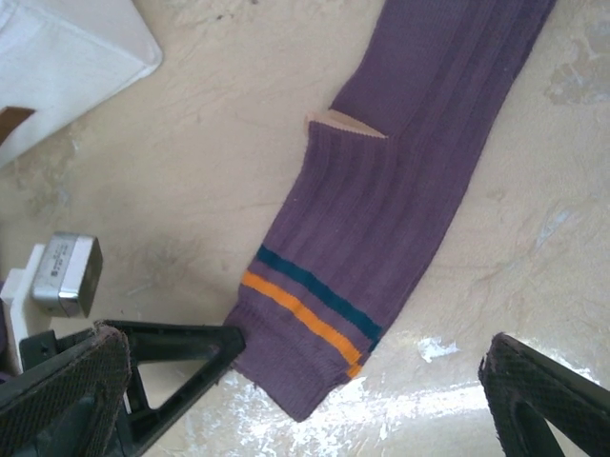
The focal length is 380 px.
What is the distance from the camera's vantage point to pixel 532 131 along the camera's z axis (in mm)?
200

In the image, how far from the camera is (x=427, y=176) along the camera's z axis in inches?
8.33

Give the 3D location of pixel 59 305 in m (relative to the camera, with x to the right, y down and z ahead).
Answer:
(-0.124, 0.040, 0.190)

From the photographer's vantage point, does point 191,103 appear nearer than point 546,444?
No

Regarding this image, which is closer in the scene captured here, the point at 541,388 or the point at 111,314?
the point at 541,388

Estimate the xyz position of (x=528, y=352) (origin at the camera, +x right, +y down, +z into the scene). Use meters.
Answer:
(0.048, 0.027, 0.079)

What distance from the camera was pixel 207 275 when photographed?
26.6cm

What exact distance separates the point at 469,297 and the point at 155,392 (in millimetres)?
232

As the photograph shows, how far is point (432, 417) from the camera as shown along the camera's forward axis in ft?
0.71

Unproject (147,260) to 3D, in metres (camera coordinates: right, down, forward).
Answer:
(-0.118, 0.026, 0.283)

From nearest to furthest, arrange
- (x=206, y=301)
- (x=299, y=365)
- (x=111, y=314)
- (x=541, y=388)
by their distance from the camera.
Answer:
(x=541, y=388), (x=299, y=365), (x=206, y=301), (x=111, y=314)

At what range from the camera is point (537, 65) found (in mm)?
199

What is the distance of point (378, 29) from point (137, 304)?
0.838ft

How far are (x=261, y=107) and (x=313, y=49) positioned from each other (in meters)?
0.05

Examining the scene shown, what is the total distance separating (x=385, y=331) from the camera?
22.0 cm

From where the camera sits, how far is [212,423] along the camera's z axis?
0.27m

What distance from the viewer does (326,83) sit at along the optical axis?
0.24 metres

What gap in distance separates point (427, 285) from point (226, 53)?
20.3 centimetres

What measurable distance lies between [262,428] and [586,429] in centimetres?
22.9

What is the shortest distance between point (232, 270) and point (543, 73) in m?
0.22

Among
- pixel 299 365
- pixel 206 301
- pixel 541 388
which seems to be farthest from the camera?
pixel 206 301

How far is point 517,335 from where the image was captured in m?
0.20
